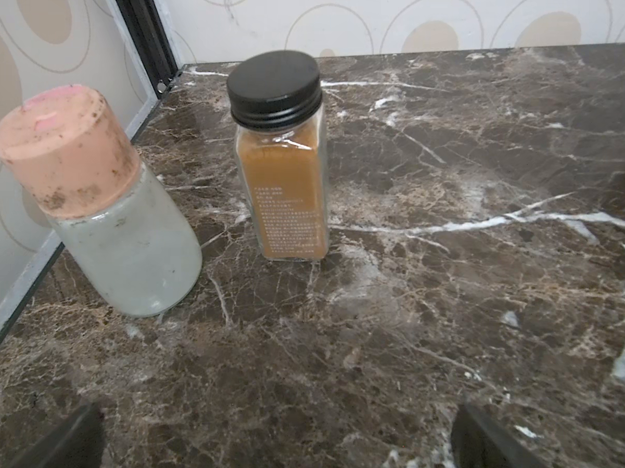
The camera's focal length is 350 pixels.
Query: Which sits closer to the frame's left border: the pink-capped jar at (116, 217) or the spice bottle at (285, 184)?
Result: The pink-capped jar.
Query: Relative to the pink-capped jar at (116, 217), is steering to the left a move toward or away from it?
Result: Toward.
